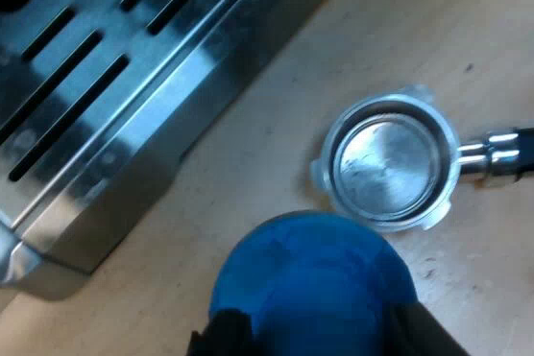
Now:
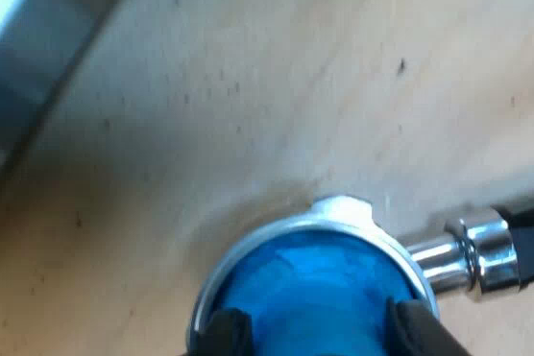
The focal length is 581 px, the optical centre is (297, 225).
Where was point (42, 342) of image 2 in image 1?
[236, 196]
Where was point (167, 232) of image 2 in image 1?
[313, 148]
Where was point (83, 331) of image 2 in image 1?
[258, 194]
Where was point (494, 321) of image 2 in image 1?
[505, 236]
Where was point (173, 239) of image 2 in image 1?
[315, 152]
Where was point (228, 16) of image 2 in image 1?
[366, 38]
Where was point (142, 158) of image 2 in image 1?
[306, 106]
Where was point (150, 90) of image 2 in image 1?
[317, 71]
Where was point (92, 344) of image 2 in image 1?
[262, 202]
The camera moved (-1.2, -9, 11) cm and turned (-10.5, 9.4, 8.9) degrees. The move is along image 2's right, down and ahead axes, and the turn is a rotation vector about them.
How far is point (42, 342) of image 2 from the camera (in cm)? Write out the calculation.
Match in image 1: (236, 196)
Lens distortion: small
With the camera's turn undone = (236, 196) rotated by (10.5, -9.4, -8.9) degrees = (122, 103)
Parallax in y = 103 - 342 = -239 px
Pixels from centre = 103 - 225 = -122 px
Depth = (focal length × move down - pixels from centre × move ahead) / parallax = (581 × (-9) - (-122) × 11) / (-239) = (-5229 - (-1342)) / (-239) = -3887 / (-239) = 16.3 cm
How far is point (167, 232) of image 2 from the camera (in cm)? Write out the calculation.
Match in image 1: (313, 148)
Lens distortion: small
With the camera's turn undone = (313, 148) rotated by (10.5, -9.4, -8.9) degrees = (194, 40)
Parallax in y = 40 - 232 = -192 px
Pixels from centre = 40 - 225 = -185 px
Depth = (focal length × move down - pixels from centre × move ahead) / parallax = (581 × (-9) - (-185) × 11) / (-192) = (-5229 - (-2035)) / (-192) = -3194 / (-192) = 16.6 cm
